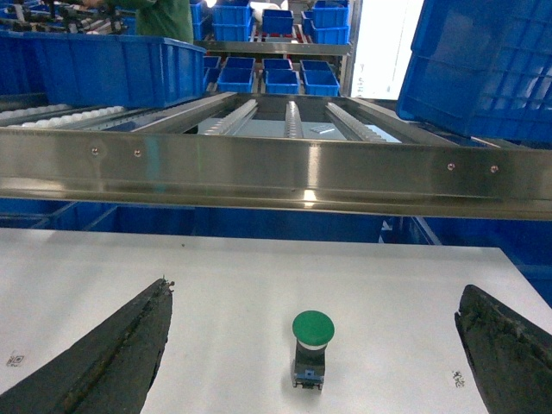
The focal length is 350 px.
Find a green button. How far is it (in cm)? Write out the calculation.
Position in the image: (313, 327)
Edge pixels: (292, 328), (334, 328)
Size in pixels = 334 - 292 = 42 px
Actual size ≈ 3.7 cm
Depth = focal length * actual size / size in pixels = 350 * 3.7 / 42 = 30.8 cm
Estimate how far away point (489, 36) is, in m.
0.438
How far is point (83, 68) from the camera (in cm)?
86.9
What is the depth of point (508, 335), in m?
0.080
